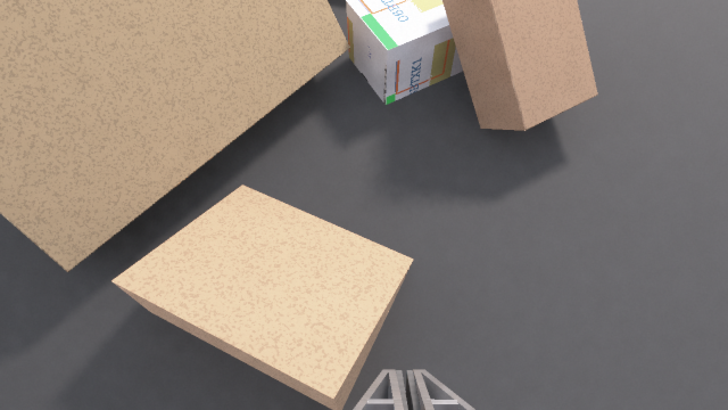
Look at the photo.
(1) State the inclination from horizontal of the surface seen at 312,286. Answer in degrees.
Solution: about 27 degrees
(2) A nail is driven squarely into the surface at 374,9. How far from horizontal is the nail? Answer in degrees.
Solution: about 90 degrees
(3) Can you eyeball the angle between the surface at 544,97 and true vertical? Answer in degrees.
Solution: about 45 degrees
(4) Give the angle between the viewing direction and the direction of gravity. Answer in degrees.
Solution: about 30 degrees
